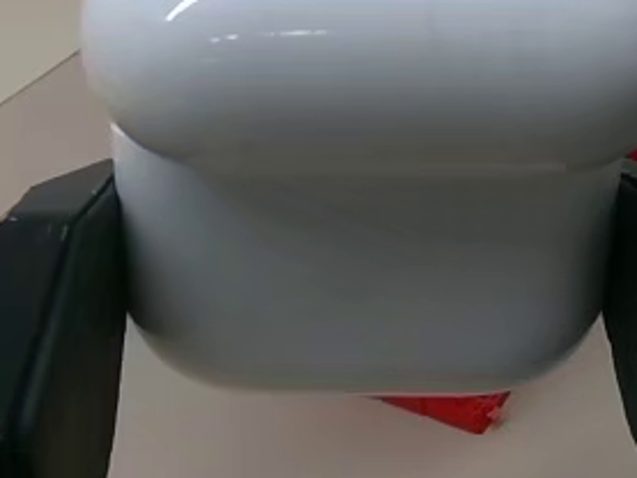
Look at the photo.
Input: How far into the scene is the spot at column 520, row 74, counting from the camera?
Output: It's roughly 2.7 inches from the lens.
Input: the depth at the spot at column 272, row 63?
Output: Approximately 2.7 inches.
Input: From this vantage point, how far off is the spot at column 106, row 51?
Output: The camera is 2.8 inches from the spot at column 106, row 51.
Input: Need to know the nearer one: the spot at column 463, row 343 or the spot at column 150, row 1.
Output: It looks like the spot at column 150, row 1 is nearer.
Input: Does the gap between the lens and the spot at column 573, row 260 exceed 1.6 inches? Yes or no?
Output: yes
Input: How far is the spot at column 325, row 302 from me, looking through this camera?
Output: Maybe 3.6 inches.
